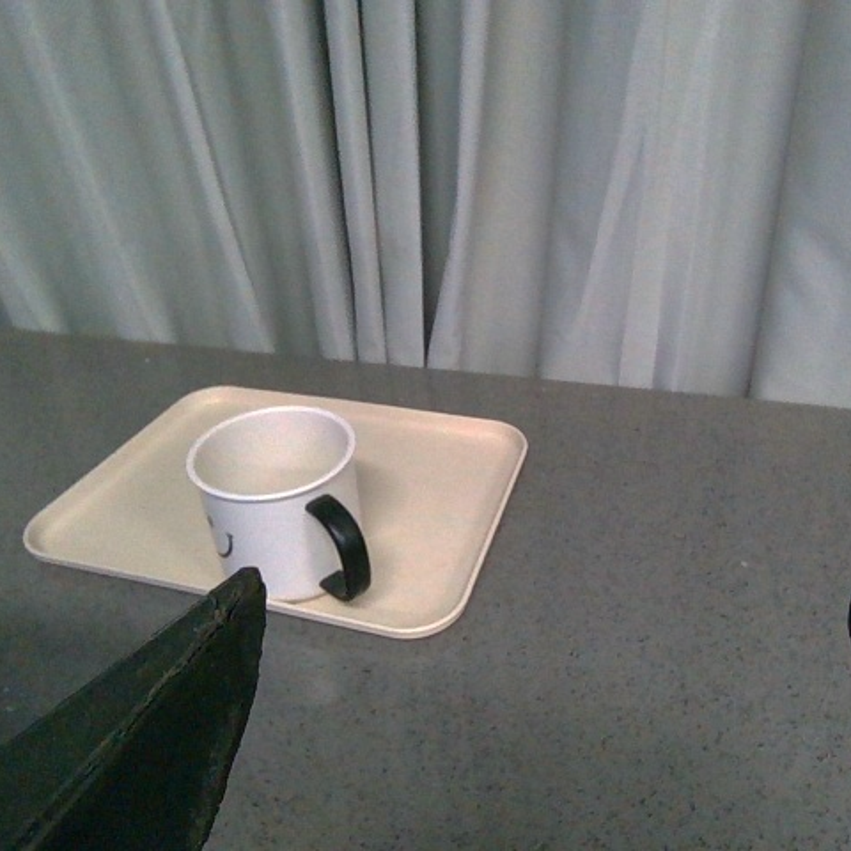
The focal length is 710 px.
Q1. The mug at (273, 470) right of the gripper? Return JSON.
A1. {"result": false}

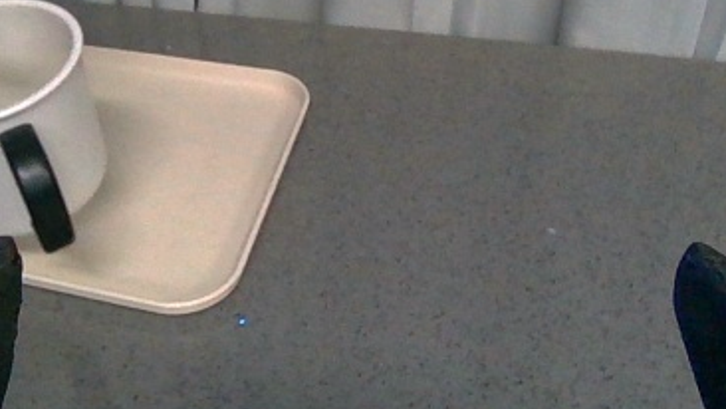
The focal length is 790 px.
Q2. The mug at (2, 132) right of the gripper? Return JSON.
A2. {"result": false}

